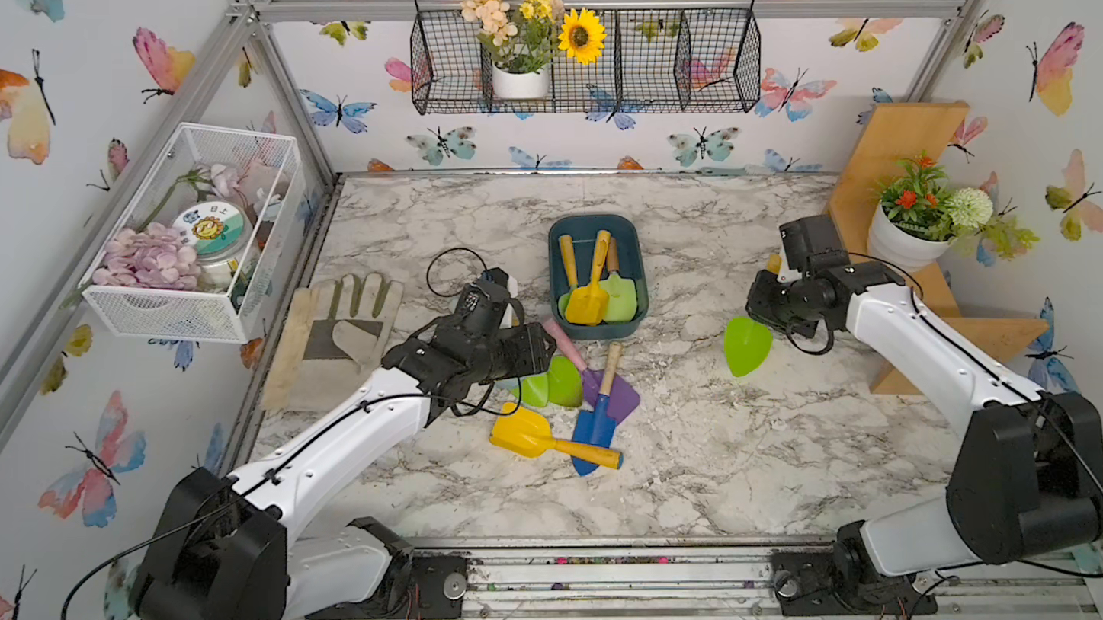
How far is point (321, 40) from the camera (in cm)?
102.3
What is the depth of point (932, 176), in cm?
88.3
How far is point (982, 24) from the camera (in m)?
0.94
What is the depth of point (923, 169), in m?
0.89
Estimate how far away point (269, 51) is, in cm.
100.2
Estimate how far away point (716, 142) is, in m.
1.21
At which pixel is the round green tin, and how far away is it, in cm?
(215, 230), 66.7 cm
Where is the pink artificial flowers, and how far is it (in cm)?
(174, 267), 61.2 cm
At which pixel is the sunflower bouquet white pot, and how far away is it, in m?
(521, 30), 0.879 m
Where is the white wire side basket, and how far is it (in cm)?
(202, 244), 65.4 cm
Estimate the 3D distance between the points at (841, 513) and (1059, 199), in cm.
52.9
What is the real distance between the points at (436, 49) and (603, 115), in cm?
35.6
